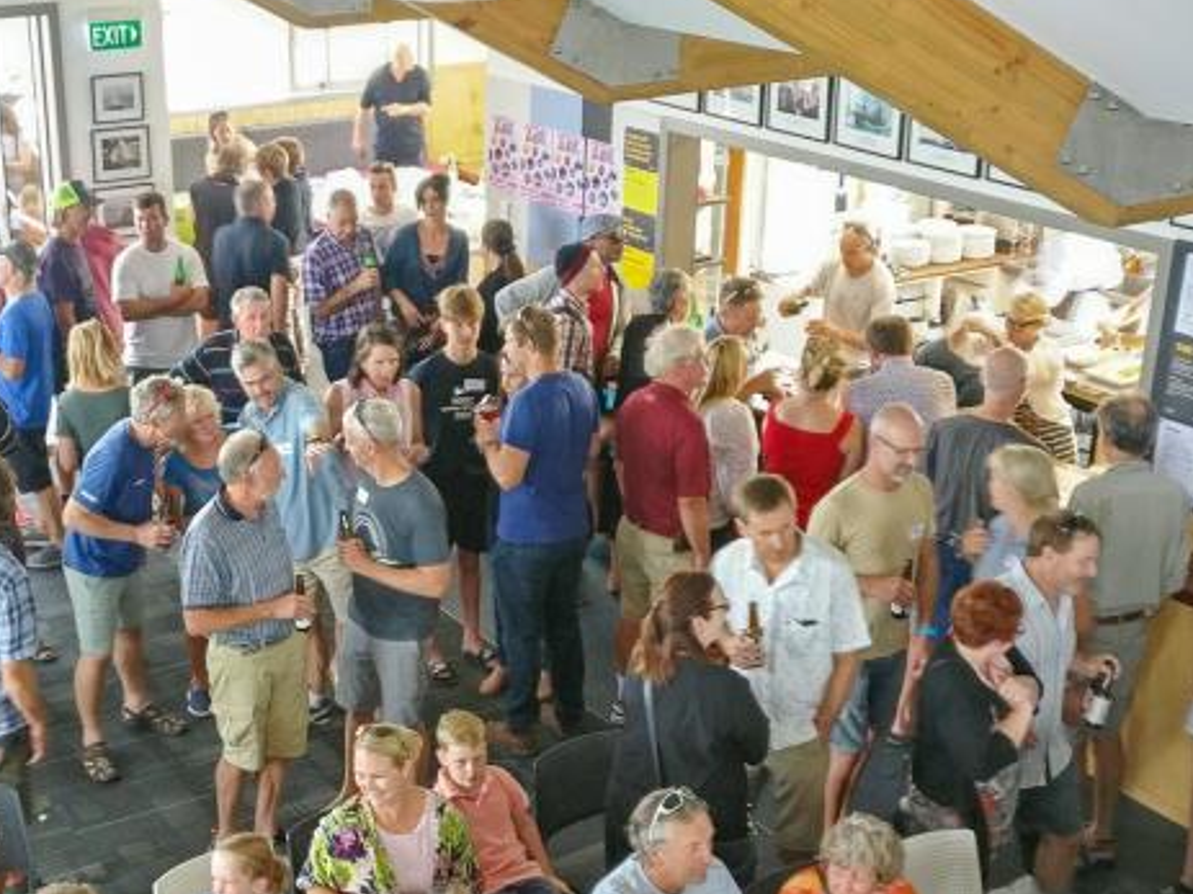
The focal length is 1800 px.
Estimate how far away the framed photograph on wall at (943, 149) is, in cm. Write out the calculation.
Endpoints: (906, 137), (978, 174)
Physical size ≈ 35.1 cm
Apparent size = sqrt((978 - 906)^2 + (174 - 137)^2) = 81 px
Depth = focal length * physical size / apparent size = 1800 * 35.1 / 81 = 780.0 cm
